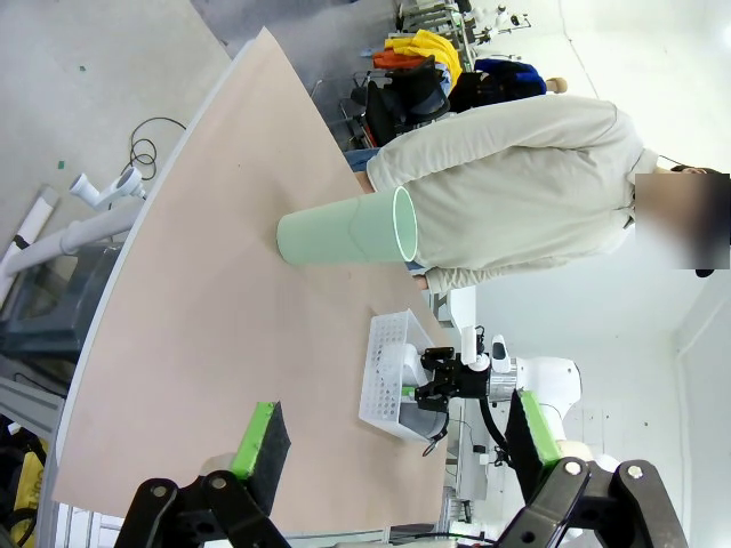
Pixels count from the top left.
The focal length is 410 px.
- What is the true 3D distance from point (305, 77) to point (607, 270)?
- Somewhere around 238.4 centimetres.
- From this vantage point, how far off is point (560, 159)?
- Its depth is about 77.1 centimetres.
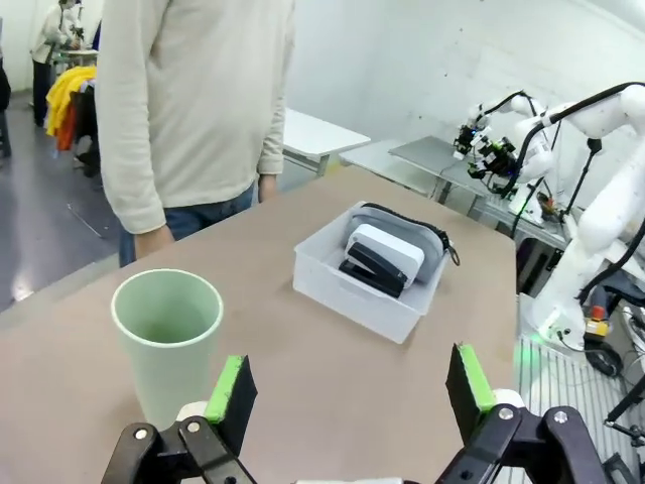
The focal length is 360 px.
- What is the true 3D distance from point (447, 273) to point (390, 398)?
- Somewhere around 38.2 centimetres.
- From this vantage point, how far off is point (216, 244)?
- Its depth is about 61.5 centimetres.
